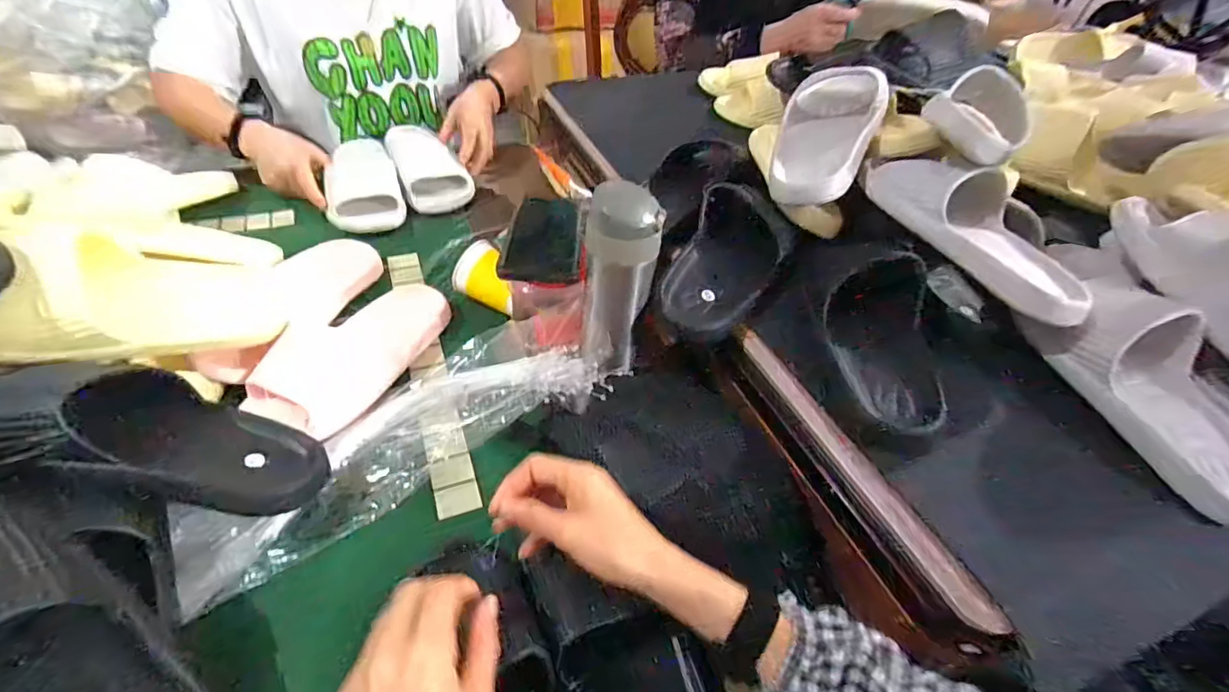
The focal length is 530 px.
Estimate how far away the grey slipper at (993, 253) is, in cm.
50.1
